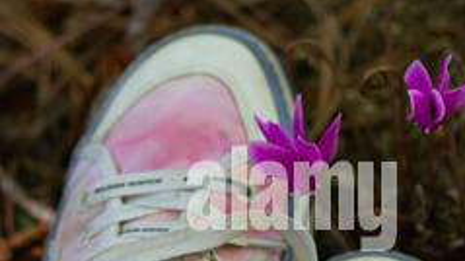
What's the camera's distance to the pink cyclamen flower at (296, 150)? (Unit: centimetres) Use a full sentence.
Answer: From the viewpoint of this photo, the pink cyclamen flower at (296, 150) is 62.7 centimetres away.
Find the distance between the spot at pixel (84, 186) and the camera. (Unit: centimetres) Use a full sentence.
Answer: Looking through the camera, the spot at pixel (84, 186) is about 74.3 centimetres away.
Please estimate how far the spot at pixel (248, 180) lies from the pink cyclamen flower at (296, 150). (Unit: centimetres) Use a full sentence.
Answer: The distance separating the spot at pixel (248, 180) and the pink cyclamen flower at (296, 150) is roughly 10.1 centimetres.
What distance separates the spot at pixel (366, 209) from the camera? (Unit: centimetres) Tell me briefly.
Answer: The spot at pixel (366, 209) sits 73.6 centimetres from the camera.
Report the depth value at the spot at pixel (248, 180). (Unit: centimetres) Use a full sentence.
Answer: The spot at pixel (248, 180) lies at roughly 72.5 centimetres from the camera.
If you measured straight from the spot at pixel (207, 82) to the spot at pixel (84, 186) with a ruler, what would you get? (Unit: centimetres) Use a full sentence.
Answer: The spot at pixel (84, 186) lies at a distance from the spot at pixel (207, 82) of about 7.7 centimetres.
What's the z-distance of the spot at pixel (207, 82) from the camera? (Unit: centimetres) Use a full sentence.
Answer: The distance from the camera to the spot at pixel (207, 82) is 77.2 centimetres.
